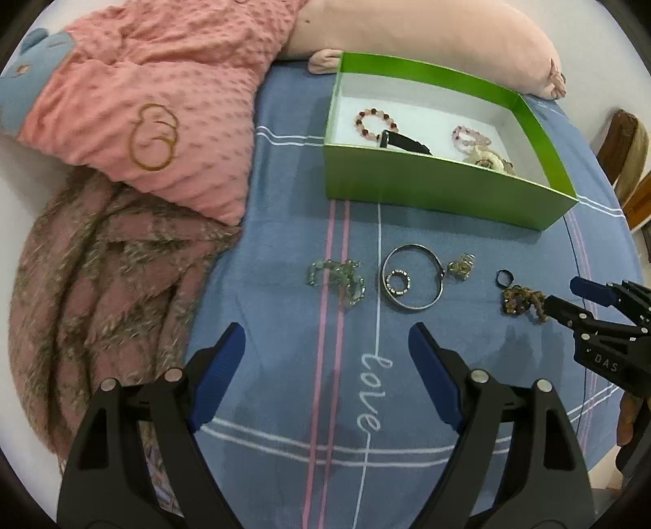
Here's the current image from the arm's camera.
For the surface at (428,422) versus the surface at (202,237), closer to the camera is the surface at (428,422).
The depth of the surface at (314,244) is 22.3 cm.
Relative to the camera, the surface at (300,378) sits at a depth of 18.1 cm.
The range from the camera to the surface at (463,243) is 22.0 cm.
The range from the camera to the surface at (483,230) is 22.5 cm.
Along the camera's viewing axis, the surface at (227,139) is 19.8 cm out.
